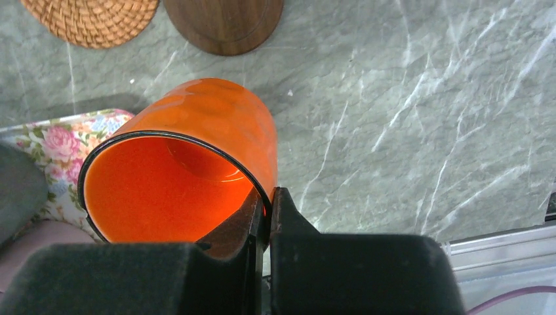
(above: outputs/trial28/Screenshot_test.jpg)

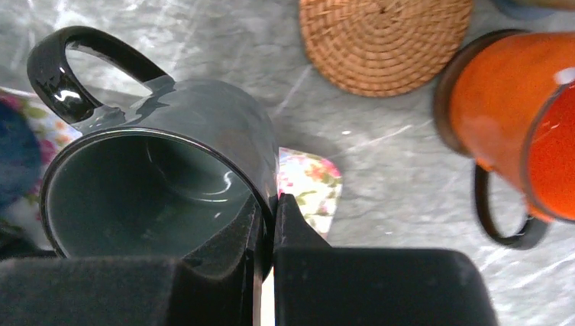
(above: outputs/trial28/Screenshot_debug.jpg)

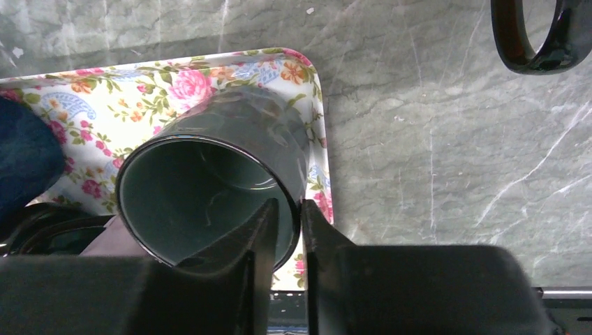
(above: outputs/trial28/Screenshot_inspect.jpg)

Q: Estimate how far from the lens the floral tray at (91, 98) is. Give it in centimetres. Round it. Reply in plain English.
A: Looking through the camera, the floral tray at (91, 98) is about 22 cm away.
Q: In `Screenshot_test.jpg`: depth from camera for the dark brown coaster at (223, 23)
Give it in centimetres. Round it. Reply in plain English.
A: The distance from the camera to the dark brown coaster at (223, 23) is 22 cm.
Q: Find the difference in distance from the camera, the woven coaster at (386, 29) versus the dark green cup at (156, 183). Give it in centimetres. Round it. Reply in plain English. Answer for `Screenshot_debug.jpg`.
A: The difference in camera distance, the woven coaster at (386, 29) minus the dark green cup at (156, 183), is 4 cm.
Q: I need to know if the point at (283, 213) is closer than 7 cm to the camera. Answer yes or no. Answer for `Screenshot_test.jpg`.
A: No.
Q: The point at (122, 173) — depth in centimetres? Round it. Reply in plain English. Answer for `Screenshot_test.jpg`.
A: Measured from the camera, the point at (122, 173) is 15 cm away.
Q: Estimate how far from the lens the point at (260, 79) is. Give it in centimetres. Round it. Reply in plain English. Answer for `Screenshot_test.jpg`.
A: Seen from the camera, the point at (260, 79) lies at a depth of 24 cm.
